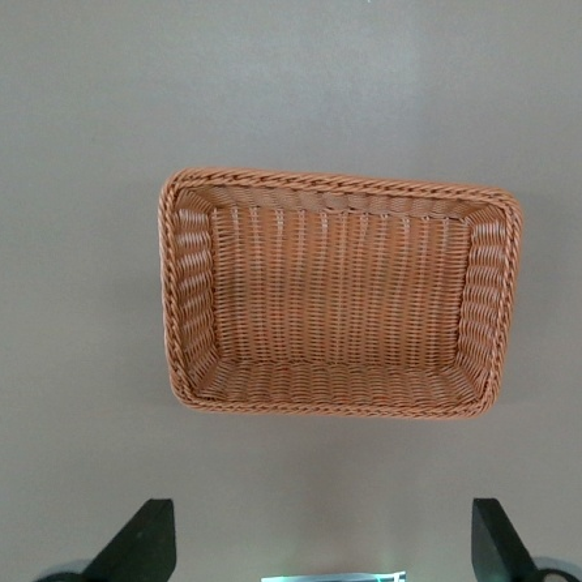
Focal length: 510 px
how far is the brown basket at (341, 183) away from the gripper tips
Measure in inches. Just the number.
14.0
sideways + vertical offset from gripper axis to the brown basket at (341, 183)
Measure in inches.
0.2 to the left, then 6.3 up
